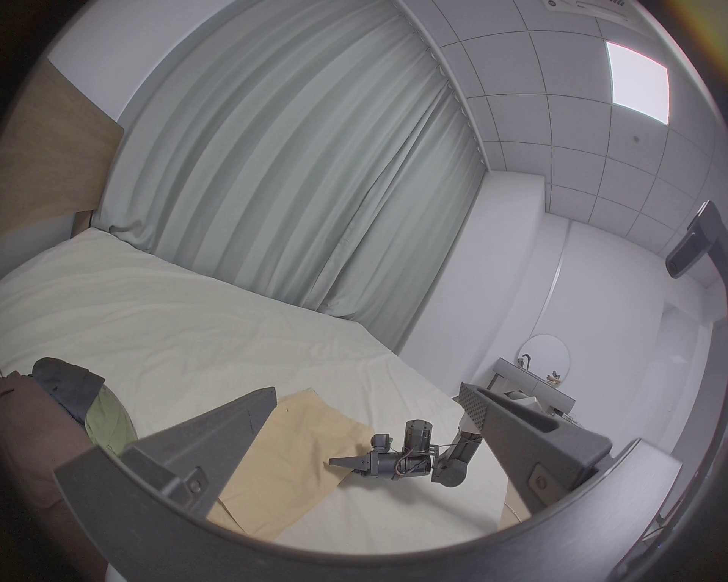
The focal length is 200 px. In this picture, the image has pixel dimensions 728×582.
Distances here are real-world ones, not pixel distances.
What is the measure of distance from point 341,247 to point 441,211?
1234 millimetres

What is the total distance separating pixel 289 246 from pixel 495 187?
2622 mm

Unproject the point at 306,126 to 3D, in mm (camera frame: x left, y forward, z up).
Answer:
(329, 905, 954)

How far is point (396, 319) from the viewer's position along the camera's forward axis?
2136mm

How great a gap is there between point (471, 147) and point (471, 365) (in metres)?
2.523

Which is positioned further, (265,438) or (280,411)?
(280,411)

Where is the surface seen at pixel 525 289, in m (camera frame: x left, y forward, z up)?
(-2.096, 2.107, 0.029)

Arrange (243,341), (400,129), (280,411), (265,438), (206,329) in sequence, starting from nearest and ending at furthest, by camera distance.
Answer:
(265,438)
(280,411)
(206,329)
(243,341)
(400,129)

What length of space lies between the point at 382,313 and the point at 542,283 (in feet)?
6.986

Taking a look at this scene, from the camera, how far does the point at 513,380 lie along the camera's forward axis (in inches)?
69.34

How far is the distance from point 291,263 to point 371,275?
2.234 feet

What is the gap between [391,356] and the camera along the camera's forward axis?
1370 millimetres

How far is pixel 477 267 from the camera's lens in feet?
6.768

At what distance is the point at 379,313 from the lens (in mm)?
1983

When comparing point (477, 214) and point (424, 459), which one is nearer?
point (424, 459)

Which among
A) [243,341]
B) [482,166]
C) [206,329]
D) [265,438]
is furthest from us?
[482,166]

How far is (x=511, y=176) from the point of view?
6.520ft

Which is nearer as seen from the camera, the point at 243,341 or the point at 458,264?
the point at 243,341

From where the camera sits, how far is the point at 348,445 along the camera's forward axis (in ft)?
1.253

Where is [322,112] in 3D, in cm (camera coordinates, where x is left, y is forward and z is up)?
(24.4, 90.2, 106.7)

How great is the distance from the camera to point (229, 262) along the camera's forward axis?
0.983 meters

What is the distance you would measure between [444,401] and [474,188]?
248.4cm

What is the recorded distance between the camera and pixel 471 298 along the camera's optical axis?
80.03 inches
